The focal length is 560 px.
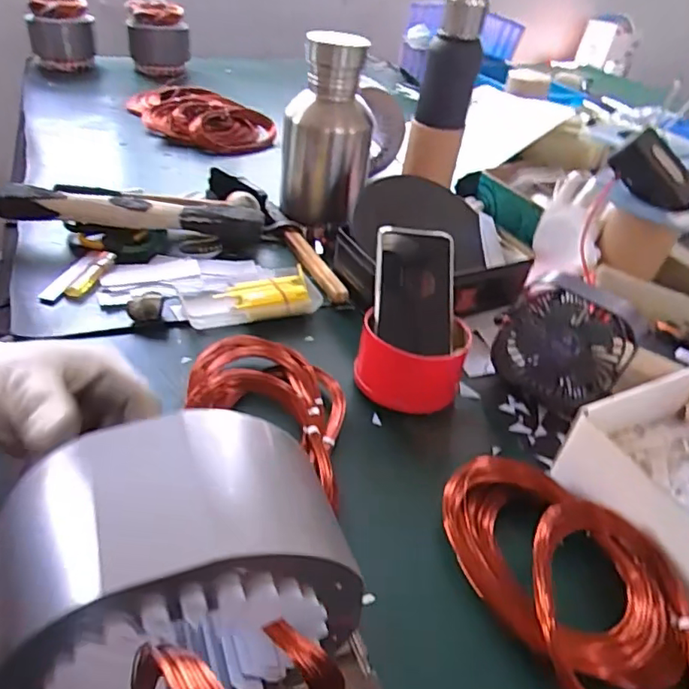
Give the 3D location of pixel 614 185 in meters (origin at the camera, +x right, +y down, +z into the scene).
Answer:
(0.317, -0.187, 0.696)

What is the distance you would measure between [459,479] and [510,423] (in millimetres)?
128

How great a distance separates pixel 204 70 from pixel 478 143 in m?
0.766

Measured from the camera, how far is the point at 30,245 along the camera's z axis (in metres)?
0.705

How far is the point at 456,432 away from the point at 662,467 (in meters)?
0.168

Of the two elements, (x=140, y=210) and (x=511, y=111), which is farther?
(x=511, y=111)

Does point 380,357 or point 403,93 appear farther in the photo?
point 403,93

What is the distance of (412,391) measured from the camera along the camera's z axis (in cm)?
52.6

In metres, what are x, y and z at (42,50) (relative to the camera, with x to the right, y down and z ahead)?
(-0.735, -0.712, 1.351)

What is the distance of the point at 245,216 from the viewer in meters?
0.718

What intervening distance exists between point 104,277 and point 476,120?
34.04 inches

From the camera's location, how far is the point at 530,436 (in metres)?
0.555

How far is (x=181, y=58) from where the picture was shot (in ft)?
4.666

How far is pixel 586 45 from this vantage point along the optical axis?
2188mm

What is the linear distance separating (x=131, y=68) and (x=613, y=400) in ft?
4.550

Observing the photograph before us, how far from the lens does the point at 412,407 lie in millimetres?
534

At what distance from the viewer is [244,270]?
2.273 feet

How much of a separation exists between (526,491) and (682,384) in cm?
18.2

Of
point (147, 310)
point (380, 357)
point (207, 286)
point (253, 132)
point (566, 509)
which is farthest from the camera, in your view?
point (253, 132)

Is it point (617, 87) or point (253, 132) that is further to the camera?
point (617, 87)

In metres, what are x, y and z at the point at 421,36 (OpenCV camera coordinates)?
(0.192, -0.787, 1.493)

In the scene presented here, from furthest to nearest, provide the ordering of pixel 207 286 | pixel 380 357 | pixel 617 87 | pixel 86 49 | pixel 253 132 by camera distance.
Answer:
pixel 617 87 → pixel 86 49 → pixel 253 132 → pixel 207 286 → pixel 380 357

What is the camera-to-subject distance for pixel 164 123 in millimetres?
1075
